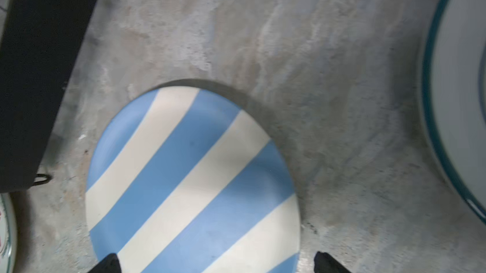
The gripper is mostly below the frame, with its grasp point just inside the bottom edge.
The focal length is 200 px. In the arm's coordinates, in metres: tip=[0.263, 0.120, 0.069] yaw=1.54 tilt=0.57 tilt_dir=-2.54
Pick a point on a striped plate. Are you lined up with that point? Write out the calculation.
Striped plate: at (194, 211)
Spot straight below the gripper: (241, 220)
Gap right in the image ≈ -0.043 m
Gap up in the image ≈ 0.001 m
Image right, in the arm's axes = (cos(yaw), sin(yaw)) = (cos(1.54), sin(1.54)) = (0.031, 1.000)
Image up, in the arm's axes = (-sin(yaw), cos(yaw)) = (-1.000, 0.031)
Move = gap right · image right + gap up · image up = -0.043 · (0.031, 1.000) + 0.001 · (-1.000, 0.031) = (-0.002, -0.043) m
New position = tip + move = (0.263, 0.120) + (-0.002, -0.043) = (0.261, 0.077) m
Length of the move = √((-0.002)² + (-0.043)²) = 0.043 m
Lined up (within 0.02 m)? 0.043 ≥ 0.02, so no
